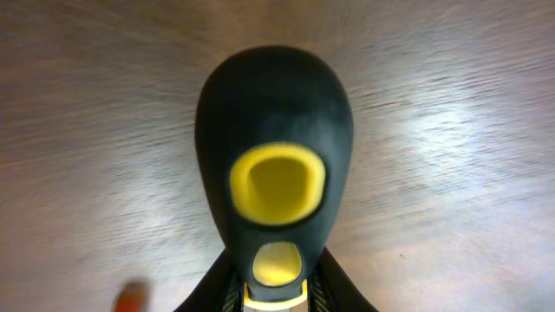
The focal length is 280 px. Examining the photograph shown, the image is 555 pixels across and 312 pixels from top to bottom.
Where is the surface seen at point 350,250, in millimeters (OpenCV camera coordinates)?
(39, 50, 150)

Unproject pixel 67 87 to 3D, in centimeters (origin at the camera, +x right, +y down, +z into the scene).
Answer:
(-6.2, -2.0, 8.1)

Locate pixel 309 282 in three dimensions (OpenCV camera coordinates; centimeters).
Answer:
(0.9, 3.6, 8.1)

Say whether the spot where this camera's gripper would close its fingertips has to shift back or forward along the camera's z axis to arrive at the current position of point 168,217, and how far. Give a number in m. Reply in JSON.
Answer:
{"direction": "forward", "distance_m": 0.024}

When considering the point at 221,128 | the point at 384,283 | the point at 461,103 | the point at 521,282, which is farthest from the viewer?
the point at 521,282

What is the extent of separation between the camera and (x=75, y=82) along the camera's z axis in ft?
0.27

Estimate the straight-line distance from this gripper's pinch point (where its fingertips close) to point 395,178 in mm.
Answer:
62

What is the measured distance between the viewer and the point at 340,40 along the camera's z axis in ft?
0.27

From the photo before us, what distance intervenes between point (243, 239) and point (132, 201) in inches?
2.81

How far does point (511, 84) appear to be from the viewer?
3.81 inches

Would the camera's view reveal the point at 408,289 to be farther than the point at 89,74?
Yes

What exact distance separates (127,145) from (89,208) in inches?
1.49

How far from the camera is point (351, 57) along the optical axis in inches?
3.35

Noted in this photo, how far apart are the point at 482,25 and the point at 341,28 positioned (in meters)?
0.04

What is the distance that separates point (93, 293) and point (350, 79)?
16.8 centimetres

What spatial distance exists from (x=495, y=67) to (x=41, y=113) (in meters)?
0.15

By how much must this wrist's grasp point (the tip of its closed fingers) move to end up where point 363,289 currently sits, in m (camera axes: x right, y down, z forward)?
(0.056, 0.052, 0.085)

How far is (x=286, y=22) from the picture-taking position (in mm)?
77

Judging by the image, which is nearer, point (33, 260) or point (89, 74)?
point (89, 74)

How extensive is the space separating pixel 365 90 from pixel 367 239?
0.279 ft

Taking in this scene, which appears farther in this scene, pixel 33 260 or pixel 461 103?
pixel 33 260

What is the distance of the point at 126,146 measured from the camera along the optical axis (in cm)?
9.6

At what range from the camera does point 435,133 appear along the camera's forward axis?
0.11m

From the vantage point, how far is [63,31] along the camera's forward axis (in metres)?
0.07

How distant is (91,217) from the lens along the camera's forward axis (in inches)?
4.52

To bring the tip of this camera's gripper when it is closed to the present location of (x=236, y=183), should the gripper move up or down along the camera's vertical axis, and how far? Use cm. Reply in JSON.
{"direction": "up", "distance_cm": 2.9}

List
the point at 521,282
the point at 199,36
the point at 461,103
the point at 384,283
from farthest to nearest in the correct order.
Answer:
the point at 521,282 > the point at 384,283 > the point at 461,103 > the point at 199,36
